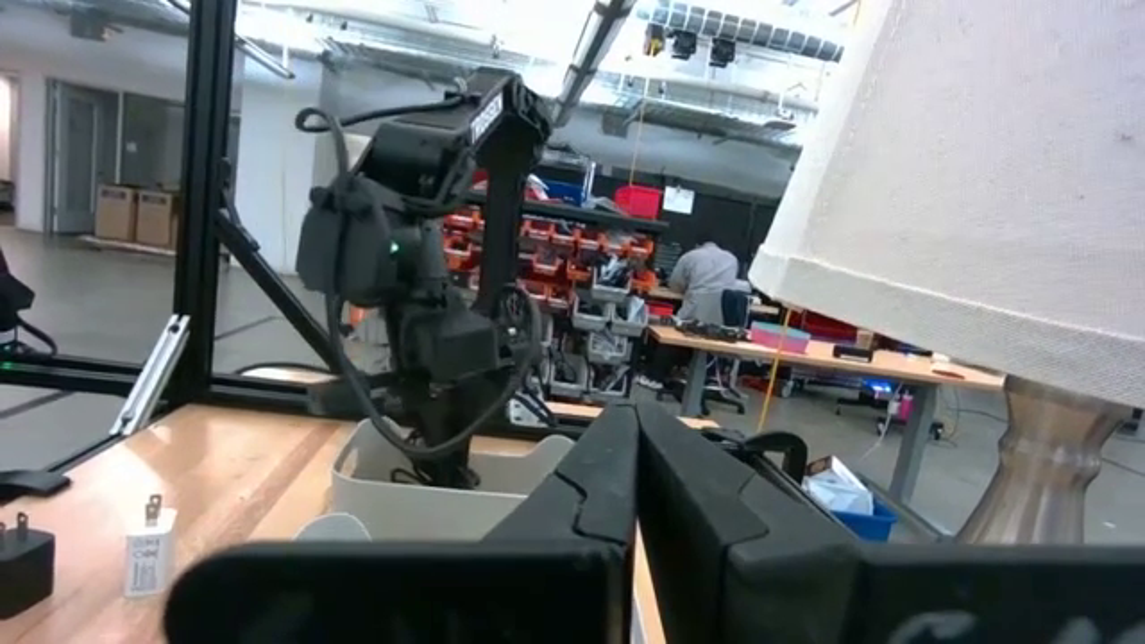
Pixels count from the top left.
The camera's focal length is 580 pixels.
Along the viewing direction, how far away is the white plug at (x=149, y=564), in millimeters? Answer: Around 374 millimeters
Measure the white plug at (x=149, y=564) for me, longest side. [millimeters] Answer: Around 68 millimeters
